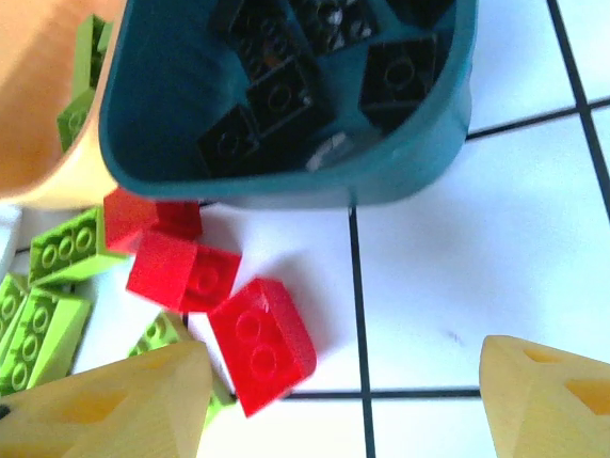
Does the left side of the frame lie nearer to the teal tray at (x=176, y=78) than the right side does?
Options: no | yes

yes

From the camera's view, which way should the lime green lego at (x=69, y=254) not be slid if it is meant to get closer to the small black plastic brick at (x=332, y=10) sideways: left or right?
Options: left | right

left

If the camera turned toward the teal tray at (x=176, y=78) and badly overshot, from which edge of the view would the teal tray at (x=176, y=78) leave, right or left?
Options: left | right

right

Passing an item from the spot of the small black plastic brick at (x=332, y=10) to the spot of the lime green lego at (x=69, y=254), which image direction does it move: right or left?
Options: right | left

left

